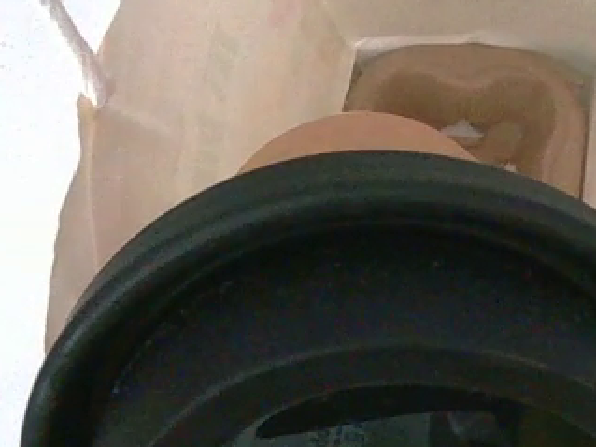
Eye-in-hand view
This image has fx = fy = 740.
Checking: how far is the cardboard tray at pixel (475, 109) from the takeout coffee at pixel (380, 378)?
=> About 28.9 centimetres apart.
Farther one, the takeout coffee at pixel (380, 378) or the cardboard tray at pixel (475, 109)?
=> The cardboard tray, by depth.
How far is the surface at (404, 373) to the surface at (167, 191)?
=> Somewhere around 10.6 centimetres.
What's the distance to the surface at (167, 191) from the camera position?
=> Depth: 16.2 centimetres.
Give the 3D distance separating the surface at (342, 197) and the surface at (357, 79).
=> About 27.8 centimetres apart.
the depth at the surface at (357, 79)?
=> Approximately 34.2 centimetres.
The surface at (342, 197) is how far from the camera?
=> Looks like 7.1 centimetres.
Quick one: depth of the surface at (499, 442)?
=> The camera is 6.8 centimetres from the surface at (499, 442).
